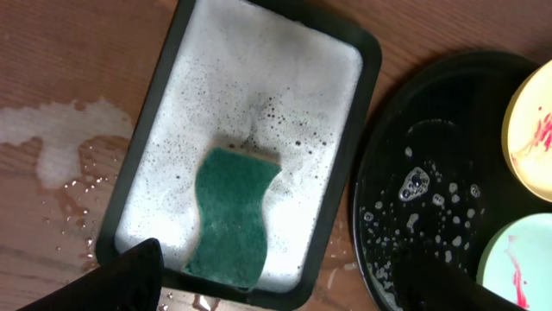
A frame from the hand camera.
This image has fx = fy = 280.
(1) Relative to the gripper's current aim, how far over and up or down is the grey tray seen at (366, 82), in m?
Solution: right: 0.095 m / up: 0.012 m
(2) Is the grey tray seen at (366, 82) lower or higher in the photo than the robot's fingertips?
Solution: higher
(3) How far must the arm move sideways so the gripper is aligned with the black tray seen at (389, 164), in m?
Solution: right: 0.123 m
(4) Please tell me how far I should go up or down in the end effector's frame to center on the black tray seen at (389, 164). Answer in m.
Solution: down: 0.072 m
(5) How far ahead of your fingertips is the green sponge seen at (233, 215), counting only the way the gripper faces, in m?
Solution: 0.130 m
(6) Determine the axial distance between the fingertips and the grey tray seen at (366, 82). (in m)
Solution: 0.229 m
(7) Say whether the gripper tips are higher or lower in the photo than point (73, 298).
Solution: higher
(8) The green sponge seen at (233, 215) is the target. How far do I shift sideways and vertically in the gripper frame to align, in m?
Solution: left: 0.039 m / down: 0.085 m
